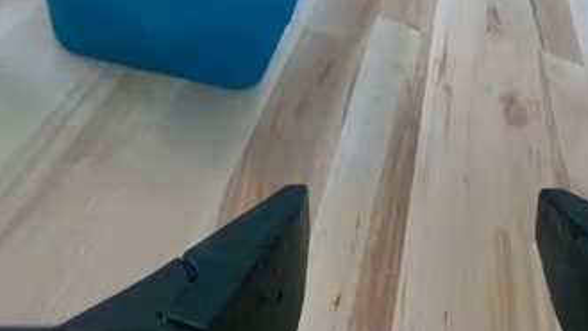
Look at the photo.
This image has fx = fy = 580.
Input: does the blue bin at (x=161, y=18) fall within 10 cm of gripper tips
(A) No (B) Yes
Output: A
